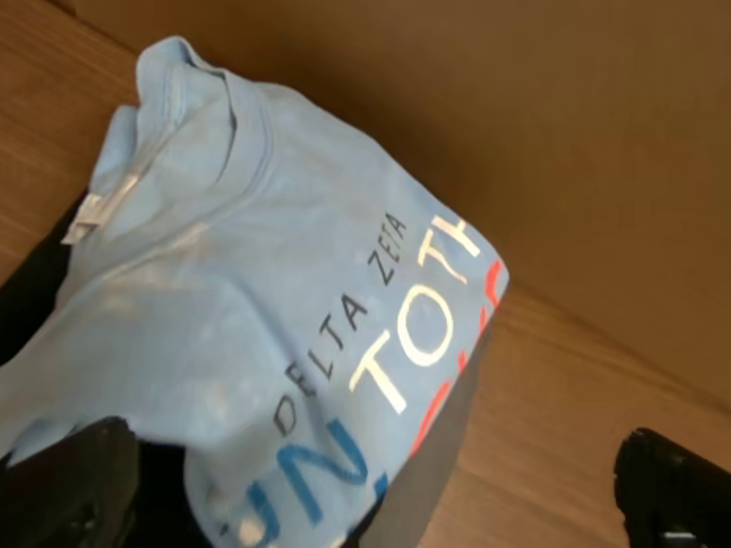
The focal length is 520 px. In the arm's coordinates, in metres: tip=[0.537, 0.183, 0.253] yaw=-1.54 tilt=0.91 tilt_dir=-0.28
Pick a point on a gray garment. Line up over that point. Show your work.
Gray garment: at (281, 289)
Where the gripper would land: (261, 461)
Gap right in the image ≈ 0.003 m
Gap up in the image ≈ 0.075 m
Image right, in the arm's axes = (cos(yaw), sin(yaw)) = (cos(-1.54), sin(-1.54)) = (0.031, -1.000)
Image up, in the arm's axes = (-sin(yaw), cos(yaw)) = (1.000, 0.031)
Move = gap right * image right + gap up * image up = 0.003 * (0.031, -1.000) + 0.075 * (1.000, 0.031) = (0.075, -0.001) m
Goal = tip + move = (0.537, 0.183) + (0.075, -0.001) = (0.612, 0.182) m
Length of the move = sqrt(0.075^2 + (-0.001)^2) = 0.075 m
Already lined up (within 0.02 m)? 0.075 >= 0.02, so no
